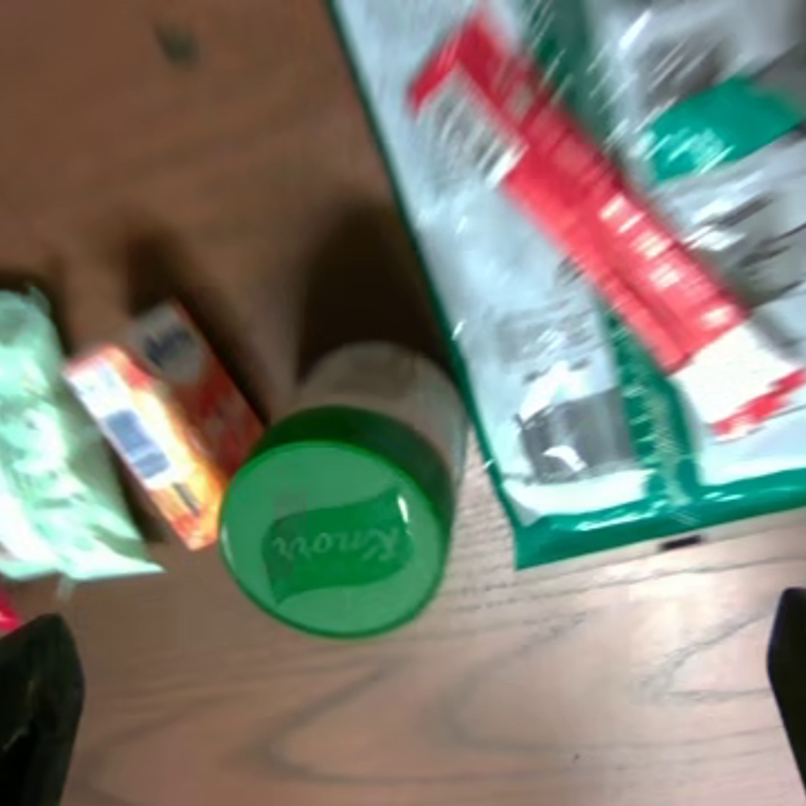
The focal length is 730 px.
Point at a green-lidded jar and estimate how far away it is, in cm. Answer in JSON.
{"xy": [336, 513], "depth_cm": 19.7}
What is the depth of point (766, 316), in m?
0.227
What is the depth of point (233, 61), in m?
0.234
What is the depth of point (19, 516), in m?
0.284
